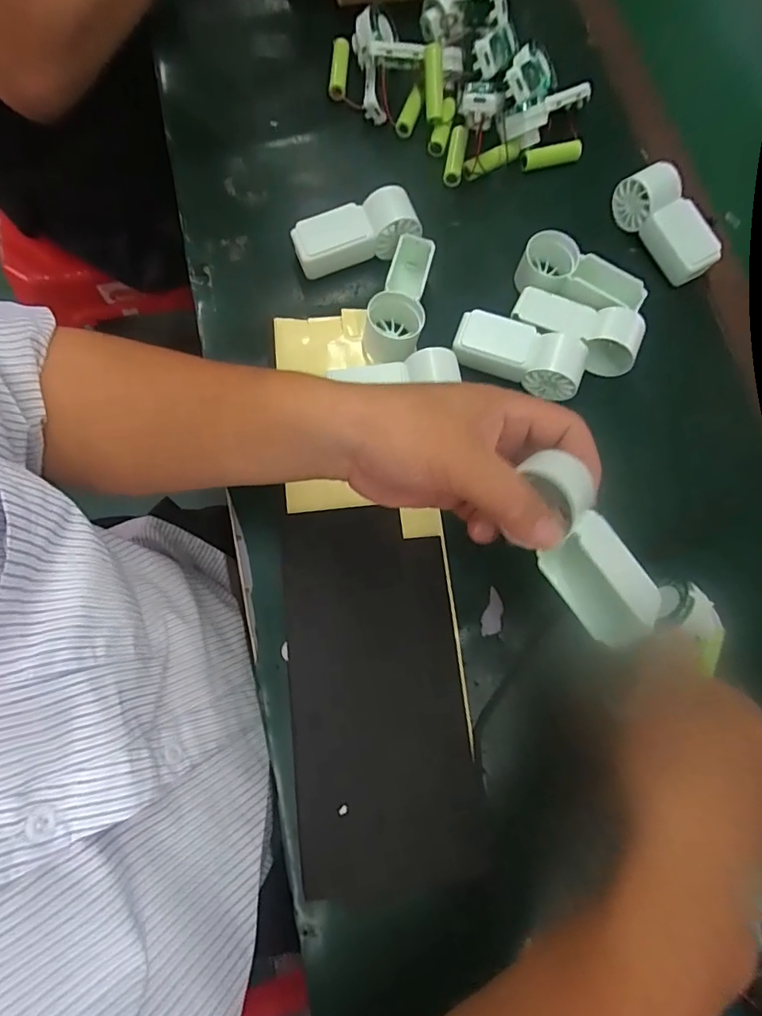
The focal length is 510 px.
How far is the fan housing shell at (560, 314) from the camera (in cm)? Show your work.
Edge pixels: (510, 315), (642, 343)
Physical size ≈ 10.0 cm
Size in pixels = √((642 - 510)² + (343 - 315)²) = 135 px
Distance = focal length · physical size / size in pixels = 510 · 10.0 / 135 = 37.8 cm
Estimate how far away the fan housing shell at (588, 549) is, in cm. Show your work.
Edge pixels: (528, 459), (636, 642)
Physical size ≈ 9.8 cm
Size in pixels = √((636 - 528)² + (642 - 459)²) = 212 px
Distance = focal length · physical size / size in pixels = 510 · 9.8 / 212 = 23.6 cm
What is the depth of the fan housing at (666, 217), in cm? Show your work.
Edge pixels: (631, 174), (694, 280)
Physical size ≈ 9.8 cm
Size in pixels = √((694 - 631)² + (280 - 174)²) = 123 px
Distance = focal length · physical size / size in pixels = 510 · 9.8 / 123 = 40.6 cm
